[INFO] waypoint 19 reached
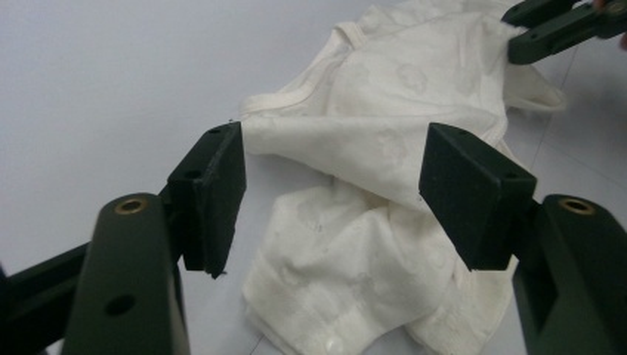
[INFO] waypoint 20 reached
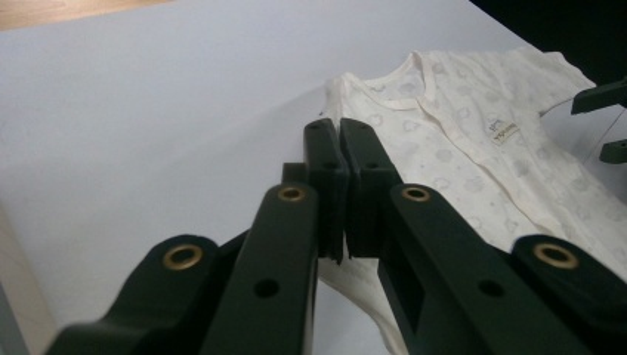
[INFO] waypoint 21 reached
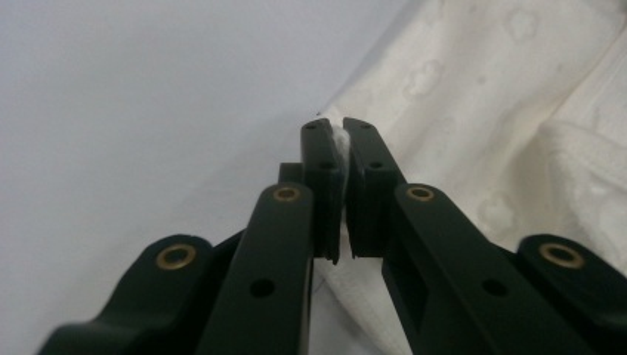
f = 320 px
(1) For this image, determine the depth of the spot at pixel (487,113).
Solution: Its depth is about 5.0 inches.
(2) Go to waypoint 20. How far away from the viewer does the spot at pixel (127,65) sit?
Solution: Depth: 10.5 inches.
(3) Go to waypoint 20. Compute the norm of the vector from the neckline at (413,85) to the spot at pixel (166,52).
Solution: Just about 9.6 inches.
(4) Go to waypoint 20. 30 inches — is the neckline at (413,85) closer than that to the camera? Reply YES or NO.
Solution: YES
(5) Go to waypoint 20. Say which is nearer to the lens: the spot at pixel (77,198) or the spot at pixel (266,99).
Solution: the spot at pixel (77,198)
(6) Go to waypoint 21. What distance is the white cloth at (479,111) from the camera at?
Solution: I'd estimate 5.0 inches.
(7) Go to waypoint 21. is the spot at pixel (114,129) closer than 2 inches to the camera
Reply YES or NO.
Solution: NO
